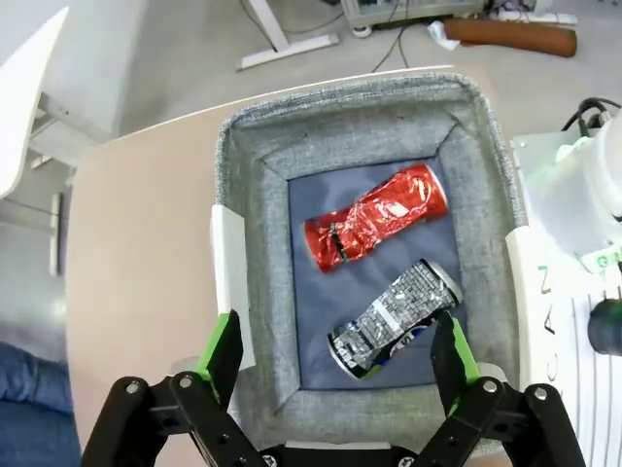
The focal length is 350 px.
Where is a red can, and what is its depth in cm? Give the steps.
Pixel: (373, 216)
Edge pixels: (363, 196), (386, 239)
Size in the image = √((386 - 363)² + (239 - 196)²) = 49 px
Physical size ≈ 4.3 cm
Distance = focal length × physical size / size in the image = 350 × 4.3 / 49 = 30.7 cm
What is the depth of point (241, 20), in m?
1.389
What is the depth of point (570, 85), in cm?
91.8
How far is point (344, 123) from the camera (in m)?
0.289
